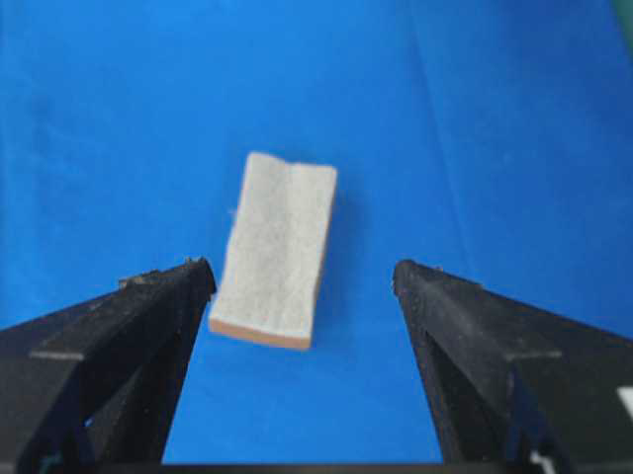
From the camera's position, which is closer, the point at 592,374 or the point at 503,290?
the point at 592,374

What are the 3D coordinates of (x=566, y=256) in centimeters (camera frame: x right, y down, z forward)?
(16.0, 0.6, 40.4)

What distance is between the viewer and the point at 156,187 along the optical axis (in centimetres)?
40.2

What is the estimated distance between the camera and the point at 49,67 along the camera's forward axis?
428 mm

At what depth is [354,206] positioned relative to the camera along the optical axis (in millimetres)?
407

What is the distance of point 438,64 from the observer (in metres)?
0.45

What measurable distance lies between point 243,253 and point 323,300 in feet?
0.19

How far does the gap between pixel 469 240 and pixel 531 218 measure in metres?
0.04

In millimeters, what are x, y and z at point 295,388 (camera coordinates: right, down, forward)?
(-10, 80, 362)

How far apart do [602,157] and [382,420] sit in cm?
23.4

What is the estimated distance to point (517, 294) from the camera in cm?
39.2

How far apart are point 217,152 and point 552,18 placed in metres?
0.27

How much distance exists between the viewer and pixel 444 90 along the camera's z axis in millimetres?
444

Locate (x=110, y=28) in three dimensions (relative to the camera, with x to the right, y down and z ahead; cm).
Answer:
(-14.0, -15.1, 44.4)

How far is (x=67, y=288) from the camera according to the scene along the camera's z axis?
0.37m

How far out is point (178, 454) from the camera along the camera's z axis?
13.60 inches

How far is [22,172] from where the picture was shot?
0.40 meters

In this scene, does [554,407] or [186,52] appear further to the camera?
[186,52]

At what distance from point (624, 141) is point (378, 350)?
0.752 feet

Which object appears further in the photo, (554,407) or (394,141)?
(394,141)

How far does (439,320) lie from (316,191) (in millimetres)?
268
